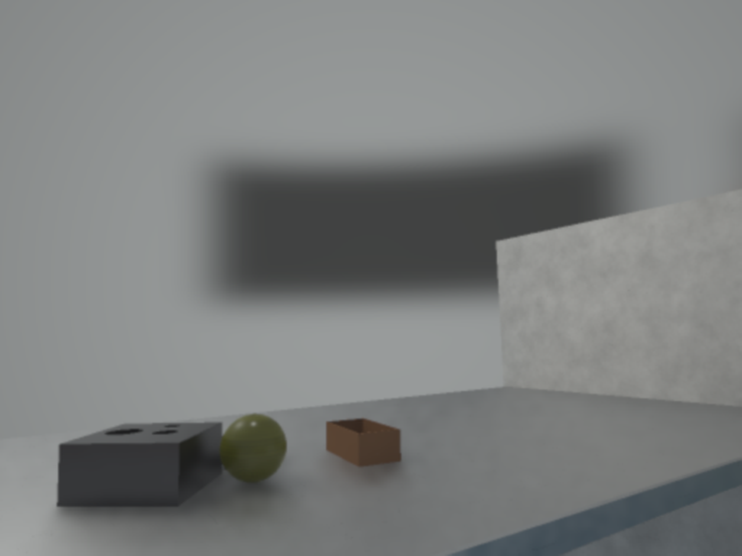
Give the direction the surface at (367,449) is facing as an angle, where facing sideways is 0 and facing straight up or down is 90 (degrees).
0
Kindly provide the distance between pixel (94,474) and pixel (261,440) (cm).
14.6
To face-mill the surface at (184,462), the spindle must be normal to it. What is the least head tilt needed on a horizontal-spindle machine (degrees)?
0
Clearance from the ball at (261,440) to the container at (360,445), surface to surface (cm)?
8.2
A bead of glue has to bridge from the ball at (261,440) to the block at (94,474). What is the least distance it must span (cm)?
1.1
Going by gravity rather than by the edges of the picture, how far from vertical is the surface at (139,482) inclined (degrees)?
0
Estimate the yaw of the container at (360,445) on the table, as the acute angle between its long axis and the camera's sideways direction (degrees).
65
